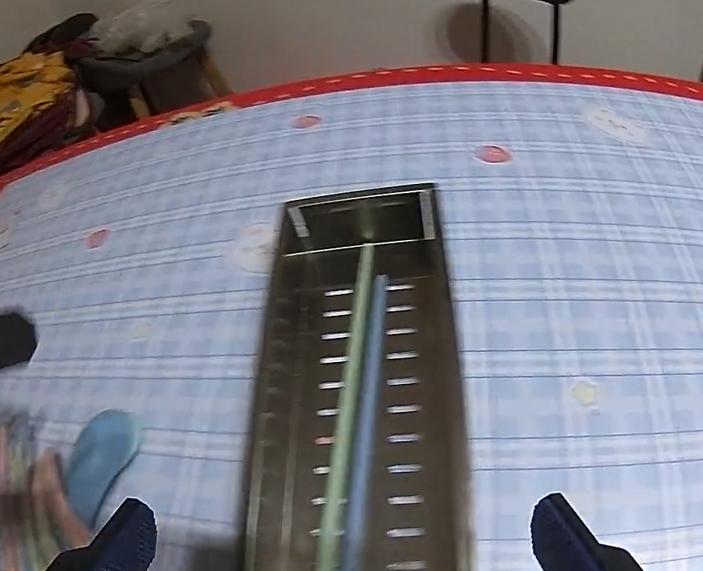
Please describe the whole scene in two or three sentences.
A table with a light blue checked covering and a red border fills most of the view, and a long, slotted metal tray containing two slender sticks, one green and one blue, lies on it. At the lower left are a rounded blue object and several thin, colourful items, while dark gripper tips appear at the edges of the image. In the background, a pile of fabric and a grey seat with wooden legs stand near a pale wall.
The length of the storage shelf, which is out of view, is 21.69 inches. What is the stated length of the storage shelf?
The stated length of the storage shelf is 21.69 inches.
closer one? the tablecloth at (685, 332) / pixel (447, 62)
The tablecloth at (685, 332).
I'd like the distance from the camera to pixel (588, 240). Measure in inches. No need to be exact.
11 inches.
closest to cam between pixel (26, 214) and pixel (479, 418)?
Pixel (479, 418).
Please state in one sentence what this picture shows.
The picture shows a long metal tray holding a green stick and a blue stick, placed on a table with a blue and white checked covering.
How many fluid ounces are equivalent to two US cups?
16 US fluid ounces
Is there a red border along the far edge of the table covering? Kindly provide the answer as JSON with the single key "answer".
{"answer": "yes"}
What's the z-distance of the long rectangular stainless-steel tray at (359, 469) from the camera, in inches? No need to be exact.
8 inches.
